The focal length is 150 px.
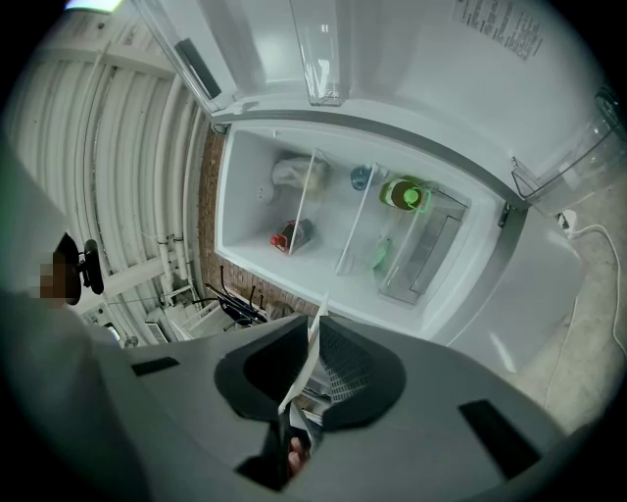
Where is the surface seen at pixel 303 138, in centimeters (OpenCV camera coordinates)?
(-2.8, -31.1, 37.8)

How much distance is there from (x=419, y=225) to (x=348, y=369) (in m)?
0.440

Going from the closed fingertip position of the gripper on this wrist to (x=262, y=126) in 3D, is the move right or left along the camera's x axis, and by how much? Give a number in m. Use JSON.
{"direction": "left", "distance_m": 0.134}

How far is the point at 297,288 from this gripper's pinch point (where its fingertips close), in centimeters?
34.7

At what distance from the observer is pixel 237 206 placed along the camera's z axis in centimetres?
50.8

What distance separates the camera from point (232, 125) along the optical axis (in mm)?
357

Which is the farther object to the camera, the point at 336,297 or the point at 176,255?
the point at 176,255

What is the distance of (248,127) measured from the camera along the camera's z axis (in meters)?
0.356

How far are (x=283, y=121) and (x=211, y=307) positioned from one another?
1.491 m

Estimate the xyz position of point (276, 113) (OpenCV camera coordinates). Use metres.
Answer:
(-0.074, -0.272, 0.241)

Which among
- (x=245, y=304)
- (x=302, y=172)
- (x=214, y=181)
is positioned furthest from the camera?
(x=214, y=181)

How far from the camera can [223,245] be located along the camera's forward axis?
514 millimetres

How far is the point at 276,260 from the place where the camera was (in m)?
0.539

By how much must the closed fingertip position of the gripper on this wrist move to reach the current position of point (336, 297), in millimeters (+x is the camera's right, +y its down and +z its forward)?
(79, 105, 326)

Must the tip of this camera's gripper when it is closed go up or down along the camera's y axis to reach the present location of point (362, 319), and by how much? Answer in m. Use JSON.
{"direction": "down", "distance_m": 0.160}

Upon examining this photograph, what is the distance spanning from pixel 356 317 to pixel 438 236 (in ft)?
1.111

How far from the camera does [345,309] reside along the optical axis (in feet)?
1.330

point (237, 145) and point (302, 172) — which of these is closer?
point (237, 145)

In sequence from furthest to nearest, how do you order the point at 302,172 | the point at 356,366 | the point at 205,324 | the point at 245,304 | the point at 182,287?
the point at 182,287, the point at 205,324, the point at 245,304, the point at 302,172, the point at 356,366

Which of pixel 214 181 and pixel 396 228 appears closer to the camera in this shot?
pixel 396 228

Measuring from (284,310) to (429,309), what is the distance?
0.631 m

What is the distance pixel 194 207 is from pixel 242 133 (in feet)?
4.488

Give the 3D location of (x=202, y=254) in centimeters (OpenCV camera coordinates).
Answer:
(-129.5, 10.5, 150.6)

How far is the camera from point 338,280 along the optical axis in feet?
1.694

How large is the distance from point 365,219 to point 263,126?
1.912 ft

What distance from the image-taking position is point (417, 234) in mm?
384

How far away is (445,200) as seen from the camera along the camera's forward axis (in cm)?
32.2
